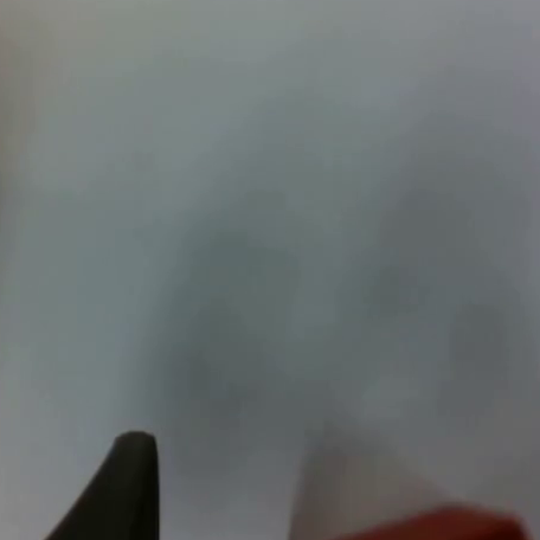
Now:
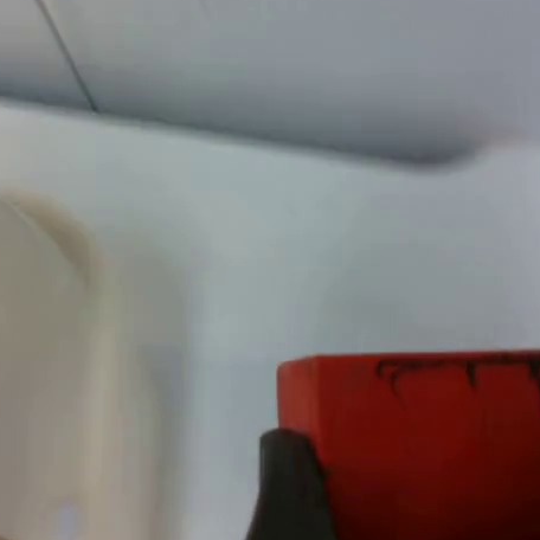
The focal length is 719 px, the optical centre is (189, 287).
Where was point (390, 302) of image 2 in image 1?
[323, 76]
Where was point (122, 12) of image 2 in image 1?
out of view
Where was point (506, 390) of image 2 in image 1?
moved
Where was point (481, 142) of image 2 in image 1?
out of view
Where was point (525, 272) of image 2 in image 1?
out of view
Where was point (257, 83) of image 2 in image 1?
out of view
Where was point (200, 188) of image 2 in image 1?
out of view
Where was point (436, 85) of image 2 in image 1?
out of view
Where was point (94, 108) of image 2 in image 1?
out of view
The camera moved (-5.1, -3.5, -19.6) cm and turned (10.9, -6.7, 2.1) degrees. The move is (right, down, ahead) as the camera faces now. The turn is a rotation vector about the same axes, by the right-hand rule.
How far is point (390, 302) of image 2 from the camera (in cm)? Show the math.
Match in image 1: (323, 76)
Lens distortion: small
With the camera's turn undone = (323, 76) rotated by (-10.9, 6.7, -2.1) degrees = (400, 208)
Disparity in y = 208 − 302 = -94 px
Pixels from centre = 208 − 287 = -79 px
Depth = (focal length × move down − pixels from centre × move ahead) / disparity = (719 × (-3.5) − (-79) × (-19.6)) / (-94) = (-2516.5 − 1548.4) / (-94) = -4064.9 / (-94) = 43.2 cm
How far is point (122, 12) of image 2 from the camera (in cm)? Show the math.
Match in image 1: out of view, so can't triangulate
Depth ≈ 43.9 cm
